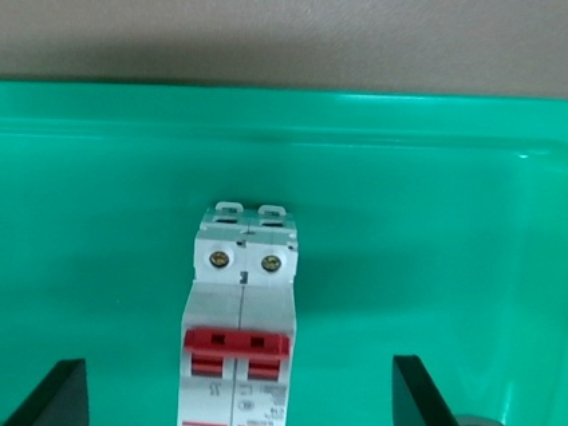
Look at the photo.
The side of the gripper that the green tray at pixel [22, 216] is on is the left.
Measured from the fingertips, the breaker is 0.7 inches away.
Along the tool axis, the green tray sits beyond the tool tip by 2.4 inches.
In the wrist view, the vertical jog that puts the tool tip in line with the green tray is 1.4 inches up.
